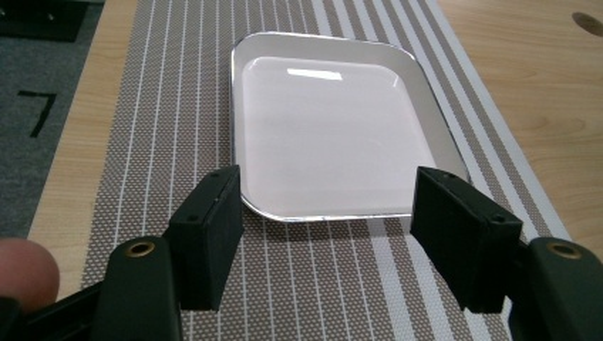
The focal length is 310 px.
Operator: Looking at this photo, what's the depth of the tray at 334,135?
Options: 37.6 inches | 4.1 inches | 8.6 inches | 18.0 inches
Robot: 8.6 inches
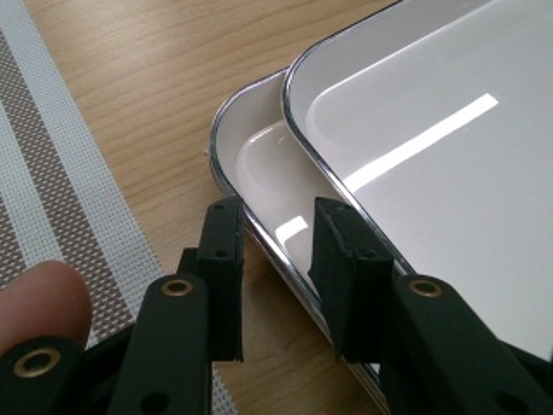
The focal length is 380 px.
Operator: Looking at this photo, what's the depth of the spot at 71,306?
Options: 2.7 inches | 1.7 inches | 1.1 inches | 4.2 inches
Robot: 2.7 inches
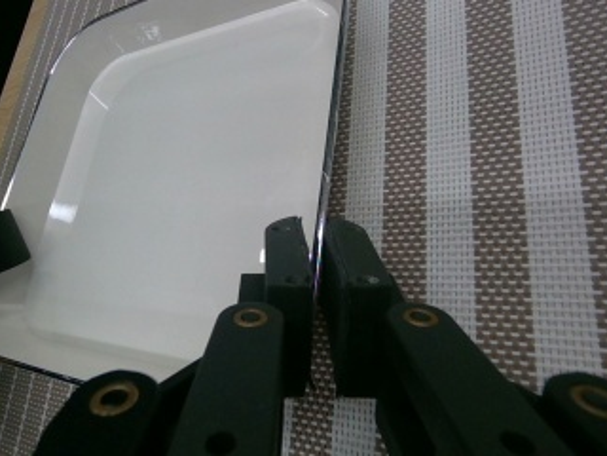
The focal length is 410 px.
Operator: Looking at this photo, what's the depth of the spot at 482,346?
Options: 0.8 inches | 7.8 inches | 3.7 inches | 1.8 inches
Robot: 3.7 inches
